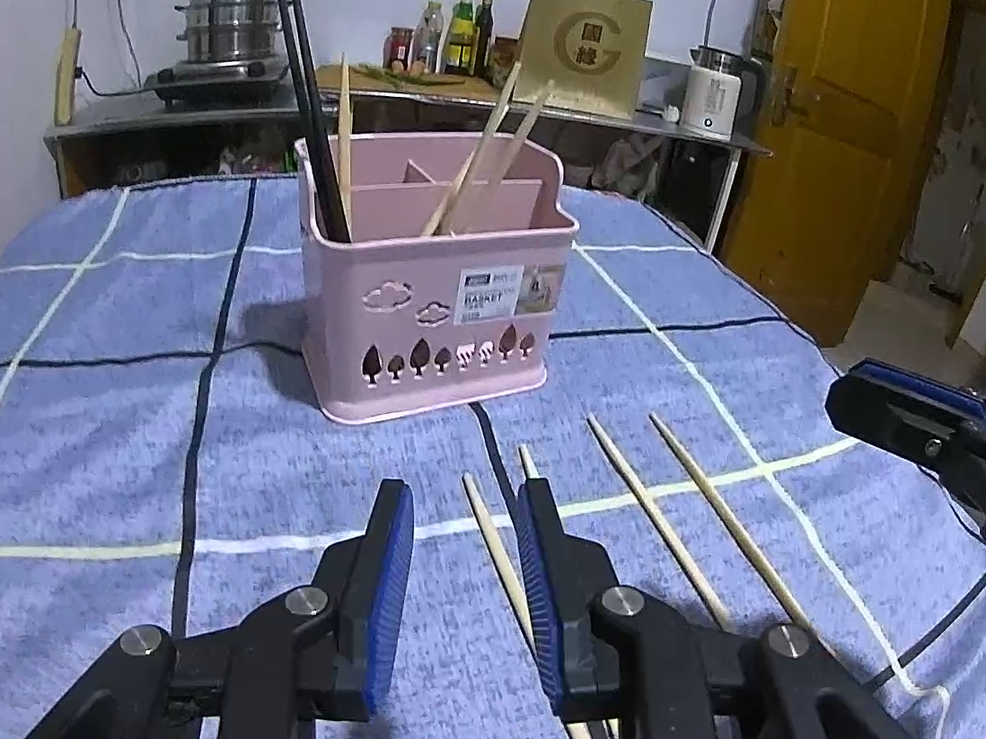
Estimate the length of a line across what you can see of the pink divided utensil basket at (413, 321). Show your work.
Actual size ≈ 17.1 cm
Edge pixels: (435, 134), (444, 406)
Size in the image = √((444 - 435)² + (406 - 134)²) = 272 px
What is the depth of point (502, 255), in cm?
28.7
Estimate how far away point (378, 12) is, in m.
1.360
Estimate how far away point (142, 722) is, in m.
0.050
